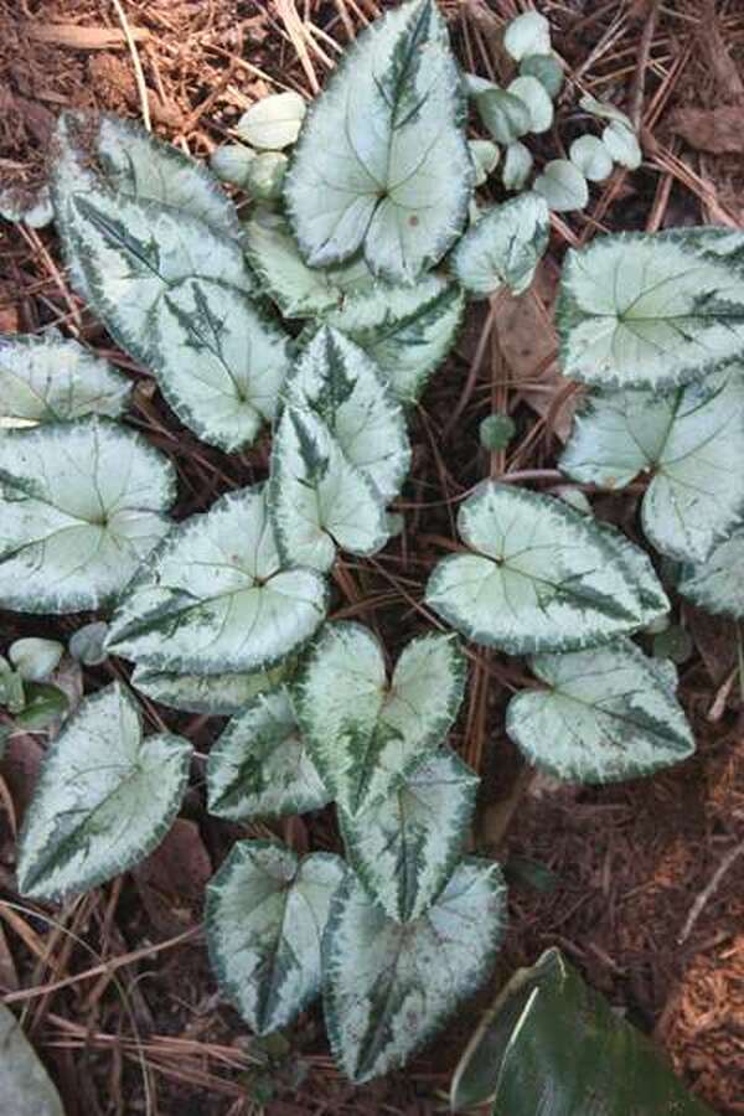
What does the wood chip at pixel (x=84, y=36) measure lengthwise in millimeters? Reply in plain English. The longest measurement of the wood chip at pixel (x=84, y=36) is around 38 mm.
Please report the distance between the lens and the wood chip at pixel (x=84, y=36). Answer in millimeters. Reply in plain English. Measured from the camera, the wood chip at pixel (x=84, y=36) is 606 mm away.
